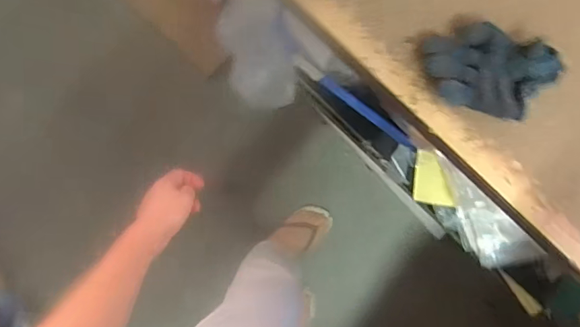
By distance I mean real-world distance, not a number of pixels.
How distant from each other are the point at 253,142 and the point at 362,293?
537mm

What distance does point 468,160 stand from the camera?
0.533m

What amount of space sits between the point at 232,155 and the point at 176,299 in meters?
0.371

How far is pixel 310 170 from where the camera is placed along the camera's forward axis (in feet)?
4.022

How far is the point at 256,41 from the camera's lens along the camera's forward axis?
0.845m

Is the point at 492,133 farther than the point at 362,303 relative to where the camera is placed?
No

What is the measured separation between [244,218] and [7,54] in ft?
3.731

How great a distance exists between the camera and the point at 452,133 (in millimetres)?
533

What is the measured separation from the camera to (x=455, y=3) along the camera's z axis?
538 mm

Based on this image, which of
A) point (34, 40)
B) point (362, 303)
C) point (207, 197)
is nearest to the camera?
point (207, 197)

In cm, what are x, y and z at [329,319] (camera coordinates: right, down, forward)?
(10.8, 43.5, 131.0)

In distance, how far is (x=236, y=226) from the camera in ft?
3.831

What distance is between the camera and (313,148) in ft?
4.001

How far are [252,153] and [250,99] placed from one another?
0.307m

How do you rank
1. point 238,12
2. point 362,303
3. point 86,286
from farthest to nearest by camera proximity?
point 362,303
point 238,12
point 86,286

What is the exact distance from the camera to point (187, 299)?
1.101 meters

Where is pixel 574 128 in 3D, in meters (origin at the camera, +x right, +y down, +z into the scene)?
(0.330, -0.042, 0.537)

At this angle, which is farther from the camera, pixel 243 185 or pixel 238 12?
pixel 243 185

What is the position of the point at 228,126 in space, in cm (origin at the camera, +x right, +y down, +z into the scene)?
(-15.8, -9.5, 113.5)

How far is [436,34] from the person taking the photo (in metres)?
0.533

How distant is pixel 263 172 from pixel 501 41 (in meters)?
0.752

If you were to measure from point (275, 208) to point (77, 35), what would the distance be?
37.08 inches

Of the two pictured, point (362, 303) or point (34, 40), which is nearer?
point (362, 303)
